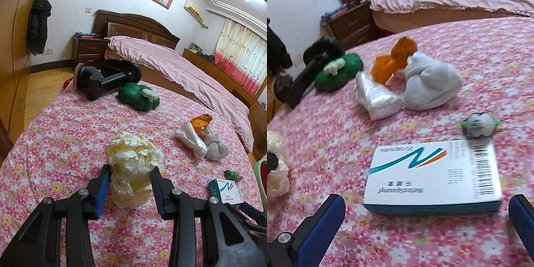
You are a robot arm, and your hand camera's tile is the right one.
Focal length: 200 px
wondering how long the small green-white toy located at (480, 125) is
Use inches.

1.0in.

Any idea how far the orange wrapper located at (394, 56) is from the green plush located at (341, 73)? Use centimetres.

11.5cm.

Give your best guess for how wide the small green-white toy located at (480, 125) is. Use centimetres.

1.8cm.

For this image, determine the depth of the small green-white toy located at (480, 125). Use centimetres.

12.5cm.

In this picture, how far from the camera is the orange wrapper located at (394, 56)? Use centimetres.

20.9cm.

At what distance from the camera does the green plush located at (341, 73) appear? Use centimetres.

27.1cm.

